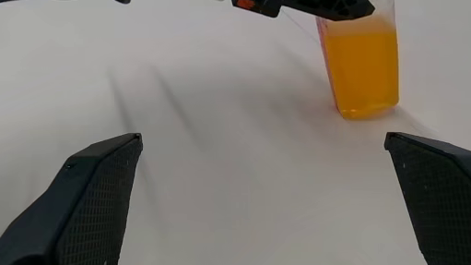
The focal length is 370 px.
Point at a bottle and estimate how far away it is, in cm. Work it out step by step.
Pixel: (359, 47)
Endpoints: (317, 23), (394, 17)
Span in pixels = sqrt((394 - 317)^2 + (23 - 17)^2) = 77 px
Actual span: about 5.7 cm
Distance = focal length * actual span / span in pixels = 370 * 5.7 / 77 = 27.4 cm
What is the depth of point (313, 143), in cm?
31.3
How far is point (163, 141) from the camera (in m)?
0.32
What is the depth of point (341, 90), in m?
0.31
